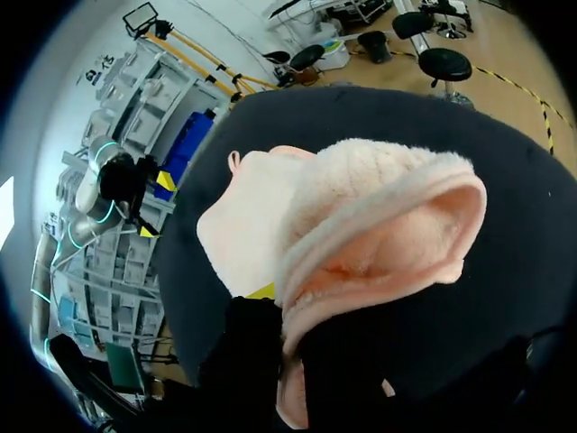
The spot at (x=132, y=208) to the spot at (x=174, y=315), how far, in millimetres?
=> 290 mm
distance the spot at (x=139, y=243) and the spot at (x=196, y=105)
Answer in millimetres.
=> 1632 mm
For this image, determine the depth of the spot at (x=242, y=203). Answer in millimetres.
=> 248 mm
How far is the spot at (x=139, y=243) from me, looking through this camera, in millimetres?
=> 1627 mm
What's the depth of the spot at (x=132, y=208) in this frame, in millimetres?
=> 264 mm
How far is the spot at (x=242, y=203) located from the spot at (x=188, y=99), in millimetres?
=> 1876 mm
